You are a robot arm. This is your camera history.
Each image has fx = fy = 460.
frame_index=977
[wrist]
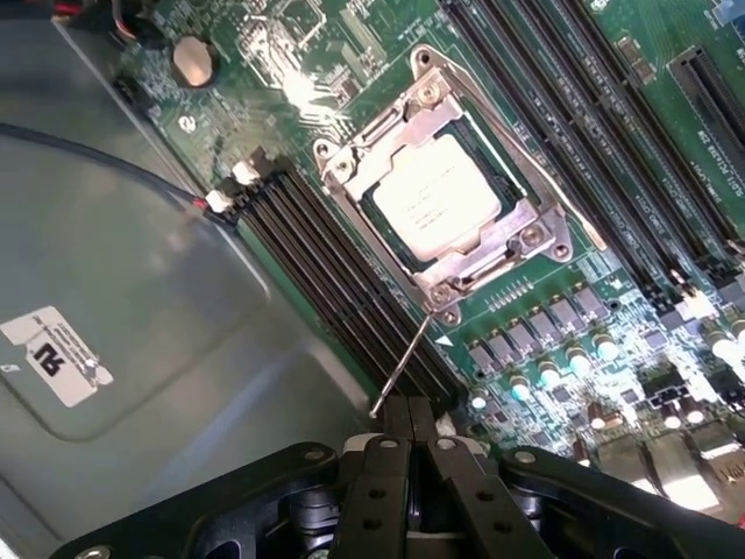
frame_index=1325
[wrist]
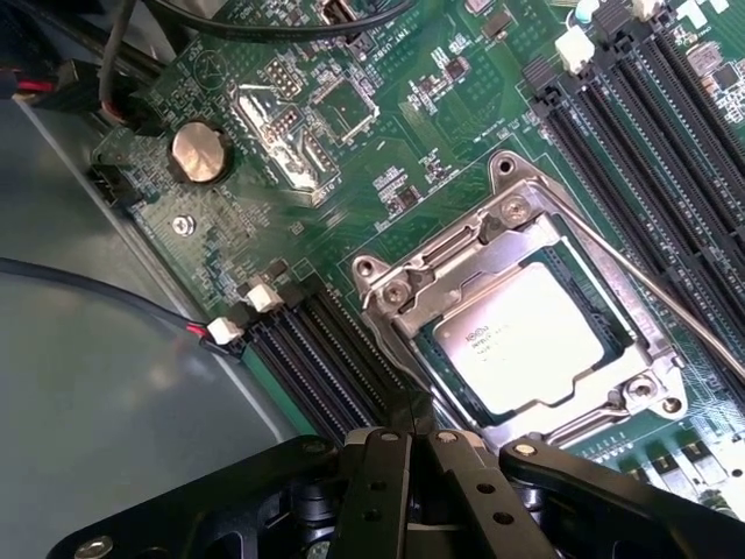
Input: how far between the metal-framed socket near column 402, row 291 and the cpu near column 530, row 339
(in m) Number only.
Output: 0.044
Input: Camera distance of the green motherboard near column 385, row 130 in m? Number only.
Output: 0.148
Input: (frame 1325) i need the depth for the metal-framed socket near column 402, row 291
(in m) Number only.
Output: 0.153
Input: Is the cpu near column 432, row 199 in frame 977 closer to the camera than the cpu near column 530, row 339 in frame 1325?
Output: no
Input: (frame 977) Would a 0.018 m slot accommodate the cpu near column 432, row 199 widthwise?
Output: no
